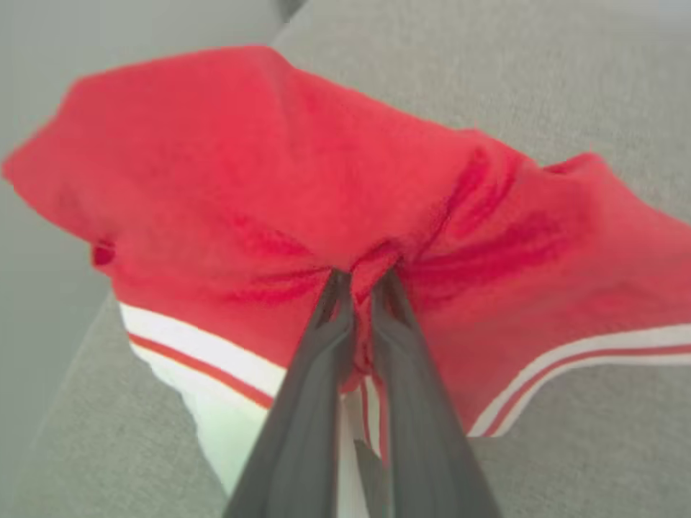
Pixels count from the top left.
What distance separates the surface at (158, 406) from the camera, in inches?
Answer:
Around 7.1 in.
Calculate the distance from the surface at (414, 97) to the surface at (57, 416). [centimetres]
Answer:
Around 27.0 cm.
